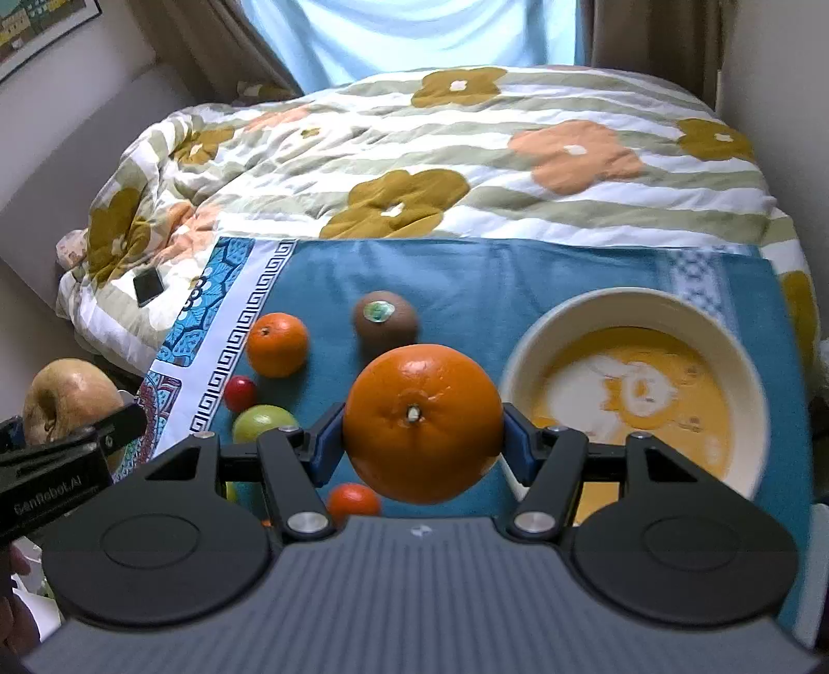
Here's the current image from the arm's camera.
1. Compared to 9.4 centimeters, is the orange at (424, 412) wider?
No.
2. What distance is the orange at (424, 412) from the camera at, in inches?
4.4 inches.
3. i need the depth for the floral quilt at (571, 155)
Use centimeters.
71.7 centimeters.
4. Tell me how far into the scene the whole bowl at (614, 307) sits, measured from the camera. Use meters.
0.273 meters.
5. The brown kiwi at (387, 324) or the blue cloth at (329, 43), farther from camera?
The blue cloth.
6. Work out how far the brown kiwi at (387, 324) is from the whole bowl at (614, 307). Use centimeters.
17.9 centimeters.
